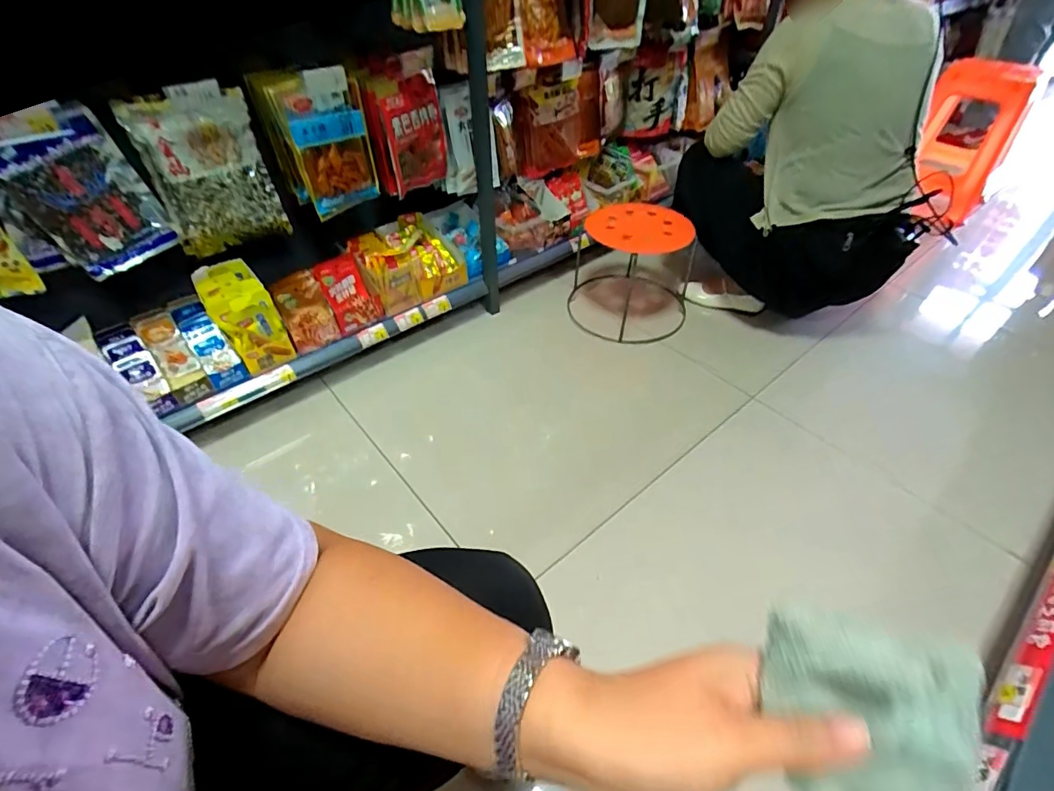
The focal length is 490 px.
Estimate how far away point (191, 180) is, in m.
0.90
